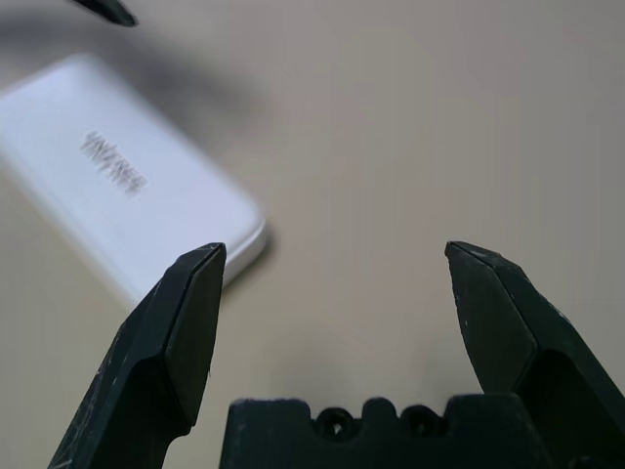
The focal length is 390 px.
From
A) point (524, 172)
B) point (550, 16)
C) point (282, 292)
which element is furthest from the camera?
point (550, 16)

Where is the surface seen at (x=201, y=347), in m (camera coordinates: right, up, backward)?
(-0.026, -0.029, -0.098)

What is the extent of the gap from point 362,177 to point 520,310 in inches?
7.90

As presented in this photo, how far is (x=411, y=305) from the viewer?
0.768 feet

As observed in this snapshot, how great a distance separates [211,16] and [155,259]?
0.23 m

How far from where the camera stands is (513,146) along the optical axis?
296 millimetres

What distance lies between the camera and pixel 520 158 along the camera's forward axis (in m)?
0.29

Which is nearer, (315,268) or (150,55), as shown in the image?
(315,268)

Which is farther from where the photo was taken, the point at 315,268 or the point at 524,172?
the point at 524,172

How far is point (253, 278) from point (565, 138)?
0.27 metres

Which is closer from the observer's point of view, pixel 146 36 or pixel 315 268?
pixel 315 268

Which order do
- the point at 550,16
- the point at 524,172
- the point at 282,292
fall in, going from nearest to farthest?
1. the point at 282,292
2. the point at 524,172
3. the point at 550,16

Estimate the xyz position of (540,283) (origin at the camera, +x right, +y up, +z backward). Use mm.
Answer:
(152, -32, -247)

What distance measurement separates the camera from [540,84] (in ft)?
1.08

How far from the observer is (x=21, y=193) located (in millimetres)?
247

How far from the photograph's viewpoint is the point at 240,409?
0.06 meters

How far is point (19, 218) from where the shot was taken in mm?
239

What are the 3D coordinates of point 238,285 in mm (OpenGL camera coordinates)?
(-40, -30, -231)

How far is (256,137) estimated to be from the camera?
0.28 meters

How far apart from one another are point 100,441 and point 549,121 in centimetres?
36.4

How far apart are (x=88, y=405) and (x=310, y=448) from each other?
4.1 centimetres

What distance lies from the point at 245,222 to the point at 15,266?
0.14 metres

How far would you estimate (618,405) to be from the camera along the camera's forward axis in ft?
0.21
